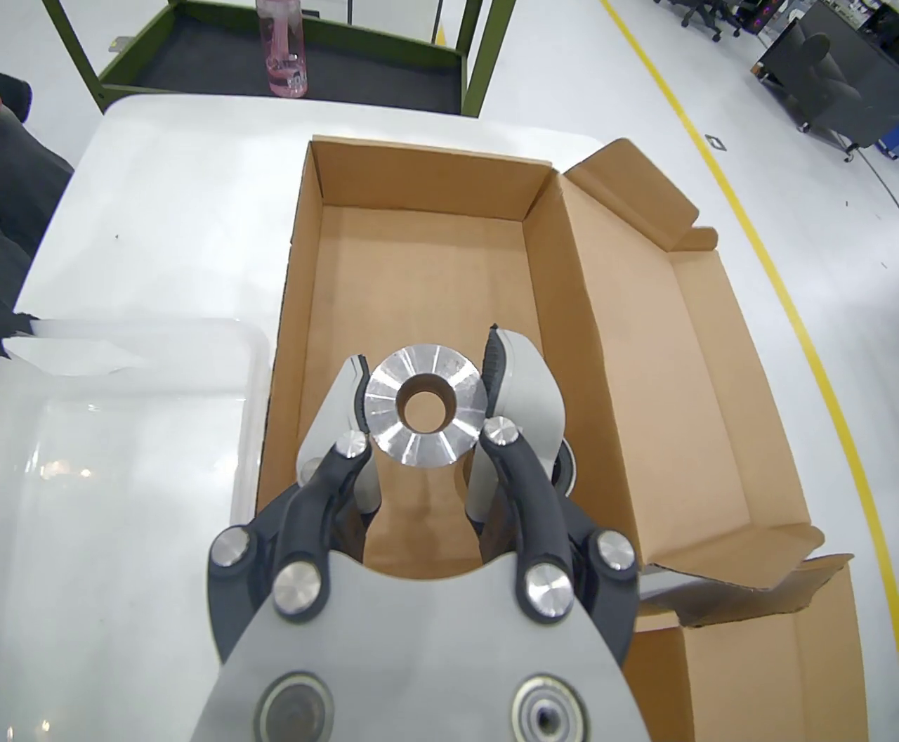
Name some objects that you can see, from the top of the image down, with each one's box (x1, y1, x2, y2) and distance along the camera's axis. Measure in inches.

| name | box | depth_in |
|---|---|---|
| pink water bottle | [256, 0, 308, 98] | 21.3 |
| green utility cart | [43, 0, 515, 117] | 25.9 |
| open cardboard box | [258, 139, 823, 589] | 9.8 |

